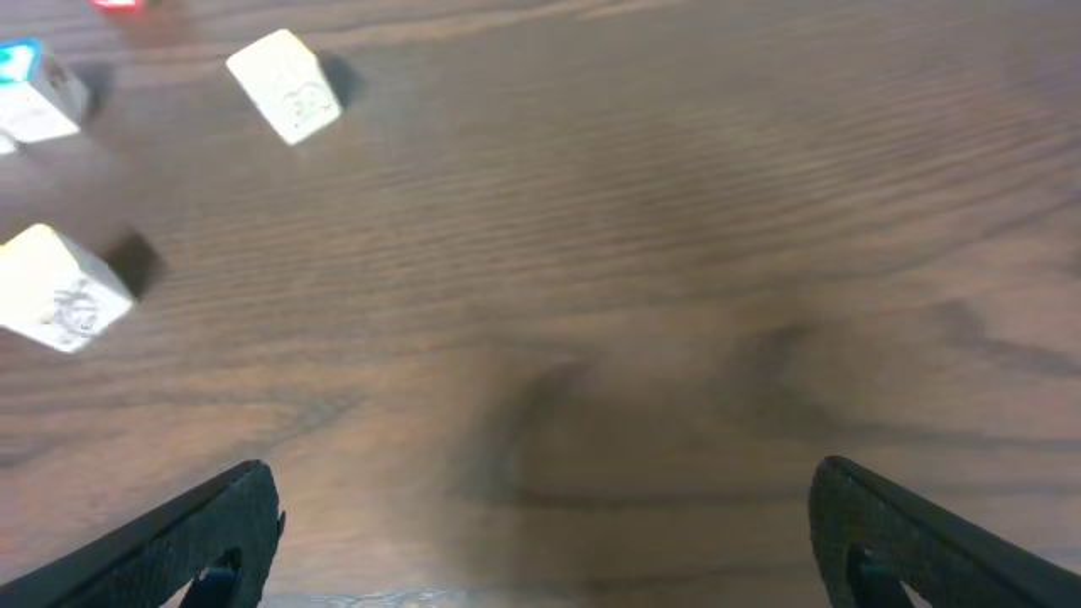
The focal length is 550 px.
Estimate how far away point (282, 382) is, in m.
0.198
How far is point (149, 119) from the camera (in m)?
0.266
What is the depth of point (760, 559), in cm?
16.1
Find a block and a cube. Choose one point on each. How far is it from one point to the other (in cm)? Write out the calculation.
Block: pixel (276, 68), depth ≈ 22.9 cm
Cube: pixel (43, 92), depth ≈ 24.7 cm
Offset across the image ≈ 11.5 cm
Depth offset = 24.7 − 22.9 = 1.8 cm
Distance = √(offset across the image² + depth offset²) = √(11.5² + 1.8²) = 11.6 cm
